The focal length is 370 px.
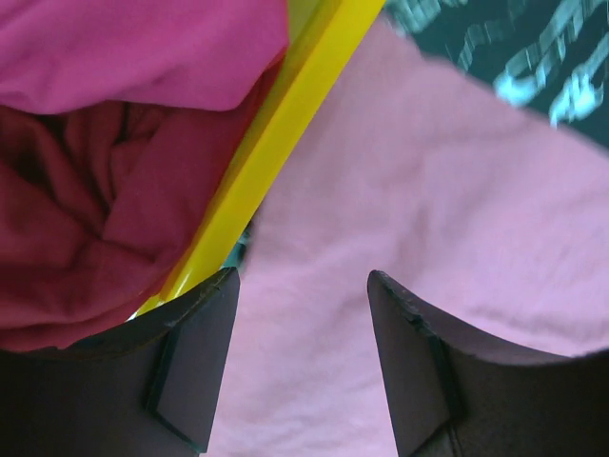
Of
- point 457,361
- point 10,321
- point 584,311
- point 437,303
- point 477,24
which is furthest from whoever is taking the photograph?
point 584,311

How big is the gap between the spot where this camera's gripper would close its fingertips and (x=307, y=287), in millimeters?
73

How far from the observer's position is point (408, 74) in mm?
191

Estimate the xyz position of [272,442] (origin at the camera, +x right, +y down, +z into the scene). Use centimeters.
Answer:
(-2.3, 14.6, 25.6)

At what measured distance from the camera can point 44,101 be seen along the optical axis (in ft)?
0.396

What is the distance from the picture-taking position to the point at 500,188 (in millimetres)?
221

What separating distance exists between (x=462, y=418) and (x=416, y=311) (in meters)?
0.037

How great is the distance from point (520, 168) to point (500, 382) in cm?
20.5

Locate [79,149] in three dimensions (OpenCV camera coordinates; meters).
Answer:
(-0.100, -0.037, 0.162)

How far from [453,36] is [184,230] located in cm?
16.4

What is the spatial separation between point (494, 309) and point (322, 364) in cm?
12.3

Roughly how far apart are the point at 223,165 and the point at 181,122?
2.3 centimetres

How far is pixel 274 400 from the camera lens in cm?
24.4

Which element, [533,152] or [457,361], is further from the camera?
[533,152]

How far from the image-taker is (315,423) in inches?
10.10

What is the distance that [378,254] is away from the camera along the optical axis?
222mm

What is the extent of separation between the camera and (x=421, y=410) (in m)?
0.085

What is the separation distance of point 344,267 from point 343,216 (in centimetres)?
3.1

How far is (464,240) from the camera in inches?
9.02

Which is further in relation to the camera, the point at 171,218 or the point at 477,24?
the point at 477,24

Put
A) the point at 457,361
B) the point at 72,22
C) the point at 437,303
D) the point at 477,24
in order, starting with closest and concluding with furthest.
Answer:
the point at 457,361 < the point at 72,22 < the point at 477,24 < the point at 437,303

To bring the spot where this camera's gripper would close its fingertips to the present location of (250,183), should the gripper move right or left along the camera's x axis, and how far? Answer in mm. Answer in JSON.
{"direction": "left", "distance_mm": 19}

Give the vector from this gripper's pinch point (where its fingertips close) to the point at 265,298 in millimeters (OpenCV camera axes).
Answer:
(-22, 20, 69)

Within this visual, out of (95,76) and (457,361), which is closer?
(457,361)

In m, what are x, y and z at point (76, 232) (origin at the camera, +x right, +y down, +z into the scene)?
(-0.096, 0.000, 0.153)

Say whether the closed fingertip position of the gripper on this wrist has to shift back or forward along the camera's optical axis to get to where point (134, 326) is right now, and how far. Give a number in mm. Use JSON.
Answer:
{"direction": "back", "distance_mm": 62}

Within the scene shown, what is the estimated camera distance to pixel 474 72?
19.6 cm
